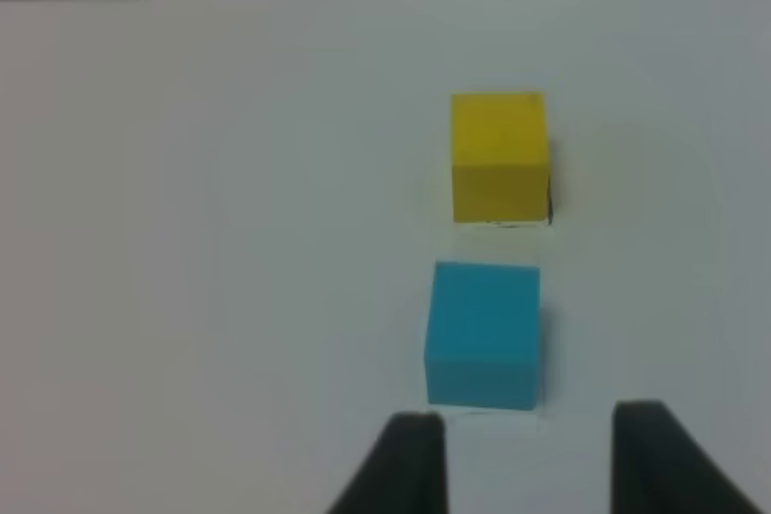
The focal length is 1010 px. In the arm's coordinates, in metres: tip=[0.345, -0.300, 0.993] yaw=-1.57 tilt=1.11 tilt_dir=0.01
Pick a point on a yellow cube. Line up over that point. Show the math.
Yellow cube: pixel (500, 155)
Where the gripper would land: below the image
Offset right in the image ≈ 0.007 m
Offset up in the image ≈ 0.233 m
Image right, in the arm's axes = (cos(yaw), sin(yaw)) = (cos(-1.57), sin(-1.57)) = (0.001, -1.000)
Image up, in the arm's axes = (-sin(yaw), cos(yaw)) = (1.000, 0.001)
Move = offset right · image right + offset up · image up = 0.007 · (0.001, -1.000) + 0.233 · (1.000, 0.001) = (0.233, -0.007) m
Target = tip + move = (0.345, -0.300) + (0.233, -0.007) = (0.578, -0.307) m
Length of the move = √(0.233² + (-0.007)²) = 0.233 m
Already lined up (within 0.02 m)? 0.233 ≥ 0.02, so no
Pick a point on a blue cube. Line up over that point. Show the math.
Blue cube: pixel (484, 333)
Where the gripper would land: below the image
Offset right in the image ≈ -0.002 m
Offset up in the image ≈ 0.149 m
Image right, in the arm's axes = (cos(yaw), sin(yaw)) = (cos(-1.57), sin(-1.57)) = (0.001, -1.000)
Image up, in the arm's axes = (-sin(yaw), cos(yaw)) = (1.000, 0.001)
Move = offset right · image right + offset up · image up = -0.002 · (0.001, -1.000) + 0.149 · (1.000, 0.001) = (0.149, 0.002) m
Target = tip + move = (0.345, -0.300) + (0.149, 0.002) = (0.494, -0.298) m
Length of the move = √(0.149² + 0.002²) = 0.149 m
Already lined up (within 0.02 m)? 0.149 ≥ 0.02, so no
